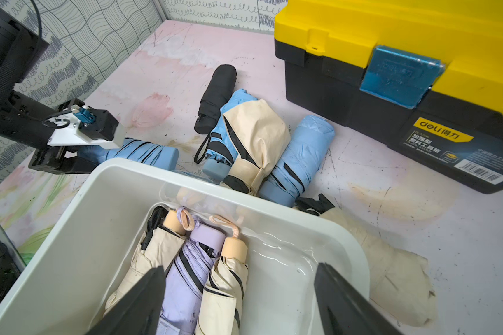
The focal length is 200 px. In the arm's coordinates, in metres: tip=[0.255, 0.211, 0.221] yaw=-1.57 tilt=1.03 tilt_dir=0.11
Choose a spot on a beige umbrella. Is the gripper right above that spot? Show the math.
Beige umbrella: pixel (218, 326)
Spot straight below the gripper: (265, 290)
Error right in the picture ≈ -0.048 m
Error up in the picture ≈ -0.033 m
Picture right, in the arm's axes = (cos(yaw), sin(yaw)) = (cos(-1.57), sin(-1.57)) = (0.001, -1.000)
Picture up, in the arm's axes = (-sin(yaw), cos(yaw)) = (1.000, 0.001)
Move = error right × picture right + error up × picture up = -0.048 × (0.001, -1.000) + (-0.033) × (1.000, 0.001) = (-0.033, 0.048) m
New position = tip + move = (0.255, 0.211) + (-0.033, 0.048) = (0.222, 0.259) m
Distance to move = √((-0.033)² + 0.048²) = 0.058 m
Lined up (within 0.02 m)? 0.058 ≥ 0.02, so no
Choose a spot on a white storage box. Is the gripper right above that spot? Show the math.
White storage box: pixel (50, 308)
Spot straight below the gripper: (265, 290)
Error right in the picture ≈ -0.231 m
Error up in the picture ≈ -0.020 m
Picture right, in the arm's axes = (cos(yaw), sin(yaw)) = (cos(-1.57), sin(-1.57)) = (0.001, -1.000)
Picture up, in the arm's axes = (-sin(yaw), cos(yaw)) = (1.000, 0.001)
Move = error right × picture right + error up × picture up = -0.231 × (0.001, -1.000) + (-0.020) × (1.000, 0.001) = (-0.020, 0.231) m
New position = tip + move = (0.255, 0.211) + (-0.020, 0.231) = (0.235, 0.442) m
Distance to move = √((-0.020)² + 0.231²) = 0.232 m
Lined up (within 0.02 m)? 0.232 ≥ 0.02, so no
